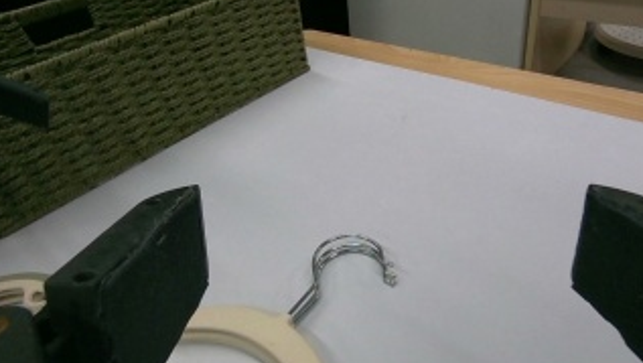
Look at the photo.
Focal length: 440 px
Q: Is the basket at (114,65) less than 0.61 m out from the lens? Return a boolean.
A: true
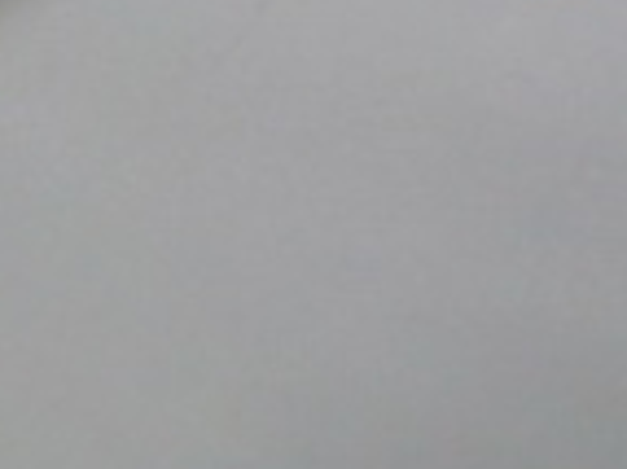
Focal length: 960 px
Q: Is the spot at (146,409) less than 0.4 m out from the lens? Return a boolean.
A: true
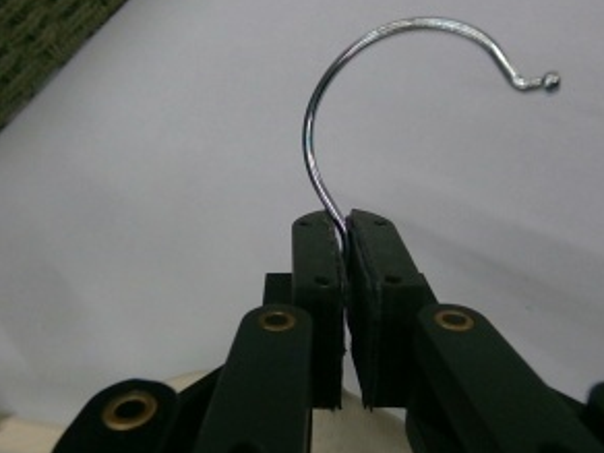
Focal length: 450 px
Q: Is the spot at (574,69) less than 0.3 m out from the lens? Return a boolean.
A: true
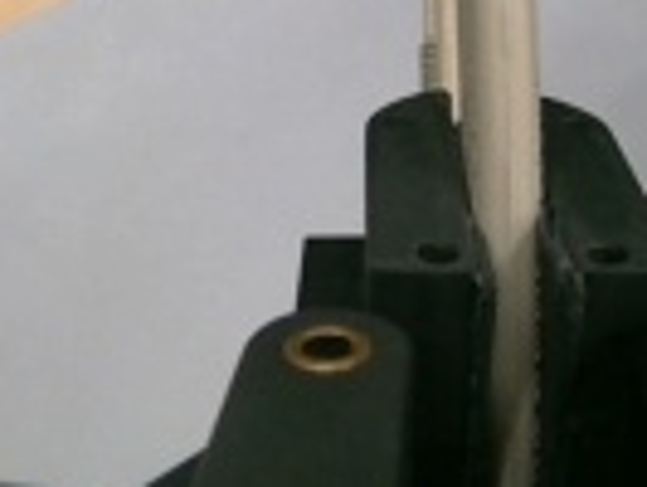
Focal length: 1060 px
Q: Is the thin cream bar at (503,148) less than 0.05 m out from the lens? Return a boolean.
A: false
